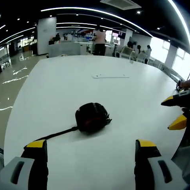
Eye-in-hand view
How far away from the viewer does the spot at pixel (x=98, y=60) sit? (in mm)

Depth: 826 mm.

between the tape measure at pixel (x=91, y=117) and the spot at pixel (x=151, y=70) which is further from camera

Looks like the spot at pixel (x=151, y=70).

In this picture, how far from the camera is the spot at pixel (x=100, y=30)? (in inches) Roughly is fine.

Approximately 93 in.

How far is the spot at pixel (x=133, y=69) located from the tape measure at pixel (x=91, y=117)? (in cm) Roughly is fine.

That's roughly 84 cm.

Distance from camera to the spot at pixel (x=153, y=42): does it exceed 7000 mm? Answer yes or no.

No

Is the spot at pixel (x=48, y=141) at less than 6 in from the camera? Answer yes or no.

No

